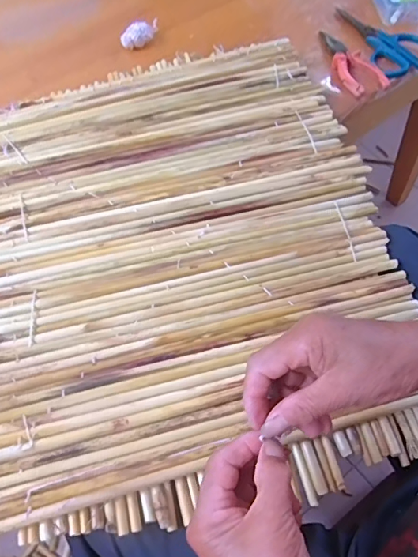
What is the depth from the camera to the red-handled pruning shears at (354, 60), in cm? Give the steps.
Edge pixels: (318, 34), (388, 87)
True span across the view ~ 11.7 cm
Span in the image = sqrt((388 - 318)**2 + (87 - 34)**2) = 88 px
Focal length ~ 460 px
Distance from the camera = focal length * true span / span in the image = 460 * 11.7 / 88 = 61.2 cm
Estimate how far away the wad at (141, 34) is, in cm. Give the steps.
Edge pixels: (120, 34), (156, 34)
True span across the view ~ 4.8 cm
Span in the image = 156 - 120 = 36 px
Distance from the camera = focal length * true span / span in the image = 460 * 4.8 / 36 = 61.3 cm
